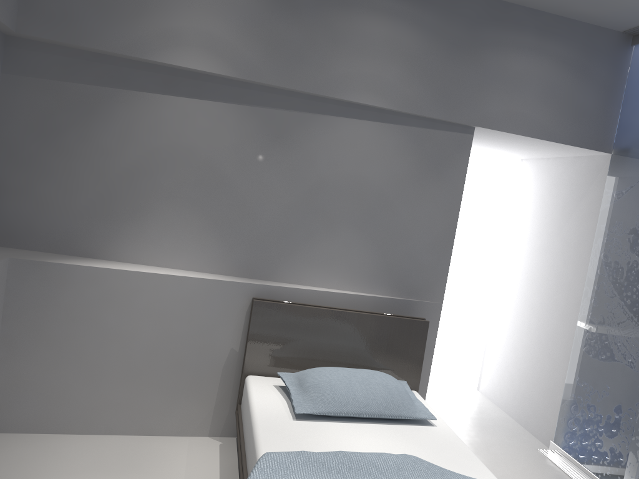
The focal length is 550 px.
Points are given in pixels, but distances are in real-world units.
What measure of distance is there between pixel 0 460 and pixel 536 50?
3625mm

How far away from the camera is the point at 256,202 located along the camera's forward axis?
3175 millimetres

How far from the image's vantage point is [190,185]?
310 centimetres

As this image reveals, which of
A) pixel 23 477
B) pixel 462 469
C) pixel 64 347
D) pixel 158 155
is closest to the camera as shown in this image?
pixel 462 469

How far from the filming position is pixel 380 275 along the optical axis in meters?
3.36

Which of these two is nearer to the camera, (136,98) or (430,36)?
(136,98)

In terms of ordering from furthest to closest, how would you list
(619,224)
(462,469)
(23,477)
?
1. (619,224)
2. (23,477)
3. (462,469)

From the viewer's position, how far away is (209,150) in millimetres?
3097

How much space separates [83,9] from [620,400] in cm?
360

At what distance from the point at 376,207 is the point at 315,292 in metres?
0.63

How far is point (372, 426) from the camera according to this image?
2576mm

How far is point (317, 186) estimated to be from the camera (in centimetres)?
323

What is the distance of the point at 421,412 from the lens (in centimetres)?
272

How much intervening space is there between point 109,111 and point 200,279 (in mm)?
1026

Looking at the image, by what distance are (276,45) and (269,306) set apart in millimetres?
1429

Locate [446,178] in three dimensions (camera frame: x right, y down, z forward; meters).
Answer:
(0.77, -0.37, 3.37)

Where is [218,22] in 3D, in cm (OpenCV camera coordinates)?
(-54, -116, 295)

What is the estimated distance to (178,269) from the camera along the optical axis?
313 cm

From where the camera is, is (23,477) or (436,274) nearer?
(23,477)

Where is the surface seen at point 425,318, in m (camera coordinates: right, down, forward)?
(0.66, 0.49, 3.43)

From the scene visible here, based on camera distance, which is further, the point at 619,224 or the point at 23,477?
the point at 619,224

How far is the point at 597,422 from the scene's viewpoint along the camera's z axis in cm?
331

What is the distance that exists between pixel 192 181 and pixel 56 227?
77 cm
